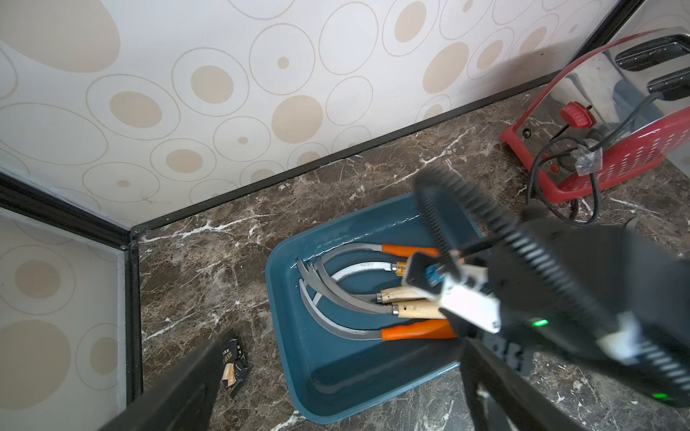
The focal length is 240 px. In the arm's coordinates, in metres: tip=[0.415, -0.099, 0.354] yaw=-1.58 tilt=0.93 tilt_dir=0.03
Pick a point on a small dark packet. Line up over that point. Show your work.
Small dark packet: at (235, 371)
Where the gripper would land: (352, 345)
Error right in the picture ≈ -0.183 m
Error up in the picture ≈ -0.034 m
Picture right, in the arm's axes = (cos(yaw), sin(yaw)) = (cos(-1.58), sin(-1.58)) = (-0.009, -1.000)
Picture up, in the arm's axes = (-sin(yaw), cos(yaw)) = (1.000, -0.009)
Move = error right * picture right + error up * picture up = -0.183 * (-0.009, -1.000) + (-0.034) * (1.000, -0.009) = (-0.032, 0.183) m
Target = tip + move = (0.415, -0.099) + (-0.032, 0.183) = (0.383, 0.084) m
Length of the move = sqrt((-0.032)^2 + 0.183^2) = 0.186 m
Lined up already (within 0.02 m)? 0.186 >= 0.02, so no
